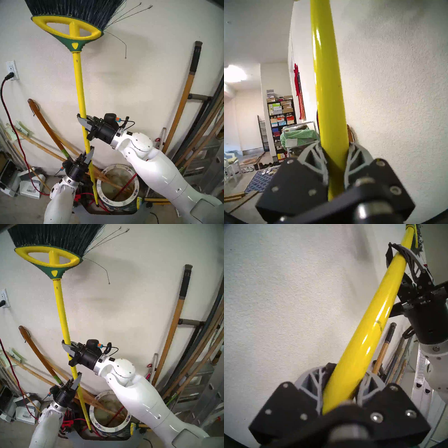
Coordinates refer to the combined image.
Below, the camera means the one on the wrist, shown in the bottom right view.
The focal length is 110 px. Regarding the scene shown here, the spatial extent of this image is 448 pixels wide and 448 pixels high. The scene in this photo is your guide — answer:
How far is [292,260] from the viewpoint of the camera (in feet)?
0.864

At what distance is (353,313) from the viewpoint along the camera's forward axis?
470 mm

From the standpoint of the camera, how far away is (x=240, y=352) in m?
0.228

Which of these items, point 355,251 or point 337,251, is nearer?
point 337,251

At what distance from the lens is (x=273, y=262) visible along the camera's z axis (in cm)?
23.4

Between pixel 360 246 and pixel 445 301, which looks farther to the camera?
pixel 360 246

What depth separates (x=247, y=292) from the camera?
0.216 m

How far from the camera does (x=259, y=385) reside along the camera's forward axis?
0.889 feet

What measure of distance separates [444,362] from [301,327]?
1.127 ft

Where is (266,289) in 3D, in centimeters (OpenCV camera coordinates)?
(-16.4, -11.1, 24.2)

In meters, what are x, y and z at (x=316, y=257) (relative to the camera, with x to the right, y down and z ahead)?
(-0.060, -0.234, 0.304)

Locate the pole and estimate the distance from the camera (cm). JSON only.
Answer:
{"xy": [368, 333], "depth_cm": 10.1}

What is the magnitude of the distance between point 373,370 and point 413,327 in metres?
0.514

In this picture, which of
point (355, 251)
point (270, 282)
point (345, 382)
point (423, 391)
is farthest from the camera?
point (423, 391)

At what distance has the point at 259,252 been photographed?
0.206 meters

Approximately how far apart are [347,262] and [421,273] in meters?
0.327

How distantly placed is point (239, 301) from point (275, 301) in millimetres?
82

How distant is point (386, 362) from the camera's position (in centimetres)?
84.6
